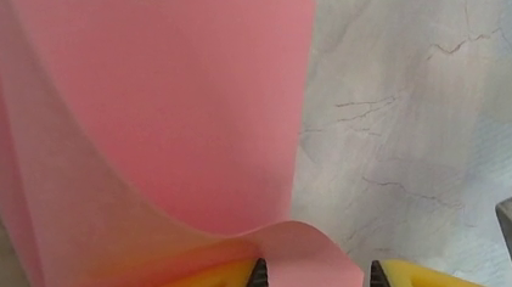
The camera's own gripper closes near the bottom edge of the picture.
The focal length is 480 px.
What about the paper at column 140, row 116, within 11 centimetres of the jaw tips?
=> Yes
